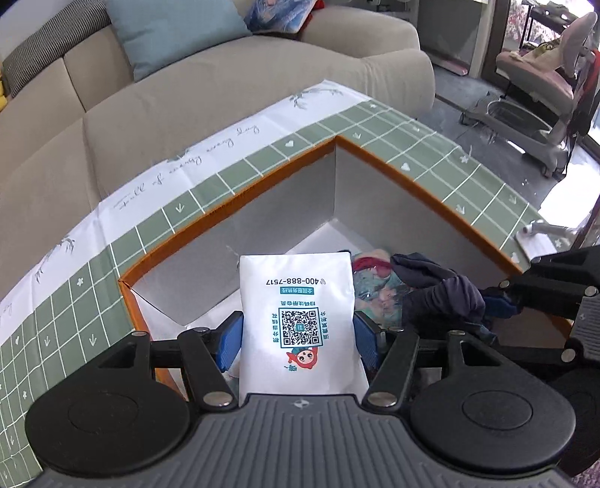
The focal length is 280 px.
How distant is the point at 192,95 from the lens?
0.51 metres

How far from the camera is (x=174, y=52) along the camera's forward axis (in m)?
0.65

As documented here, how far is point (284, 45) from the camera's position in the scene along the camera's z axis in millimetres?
658

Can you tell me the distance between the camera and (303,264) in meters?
0.16

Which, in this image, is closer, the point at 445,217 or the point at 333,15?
the point at 445,217

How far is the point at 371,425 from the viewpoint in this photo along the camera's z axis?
51 mm

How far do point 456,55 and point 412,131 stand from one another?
1.76m

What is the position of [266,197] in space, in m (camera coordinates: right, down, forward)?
(-0.027, -0.042, 0.214)

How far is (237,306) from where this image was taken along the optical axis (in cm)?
26.1

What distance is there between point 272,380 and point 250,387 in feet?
0.04

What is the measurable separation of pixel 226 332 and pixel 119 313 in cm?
24.2

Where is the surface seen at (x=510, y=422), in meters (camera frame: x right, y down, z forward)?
(0.047, 0.039, 0.040)

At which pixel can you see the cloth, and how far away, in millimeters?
(438,293), 146 millimeters

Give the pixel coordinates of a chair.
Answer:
(540,76)

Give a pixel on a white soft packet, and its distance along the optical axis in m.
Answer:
[298,319], 0.139 m

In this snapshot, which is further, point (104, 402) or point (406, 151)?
point (406, 151)

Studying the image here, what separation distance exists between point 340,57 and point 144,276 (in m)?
0.72

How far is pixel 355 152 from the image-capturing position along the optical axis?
8.48 inches

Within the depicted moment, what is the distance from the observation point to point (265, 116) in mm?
449

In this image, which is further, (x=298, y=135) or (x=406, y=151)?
(x=298, y=135)

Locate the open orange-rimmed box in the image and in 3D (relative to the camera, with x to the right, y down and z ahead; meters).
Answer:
(233, 210), at (-0.049, -0.030, 0.197)
